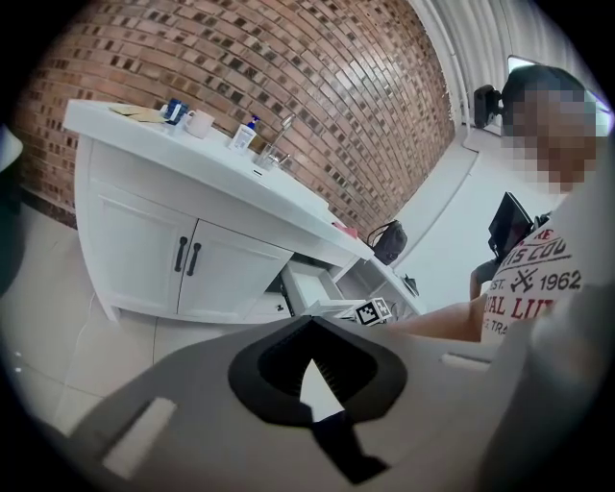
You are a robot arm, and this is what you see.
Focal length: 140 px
Query: What is the distance between the camera and the spot at pixel (x=423, y=171) (cm)? Tell me briefly.
Result: Somewhere near 124.7 cm.
Query: So which is further, the spot at pixel (x=346, y=208) or the drawer at (x=309, y=286)? Answer in a sentence.
Result: The spot at pixel (x=346, y=208) is farther.
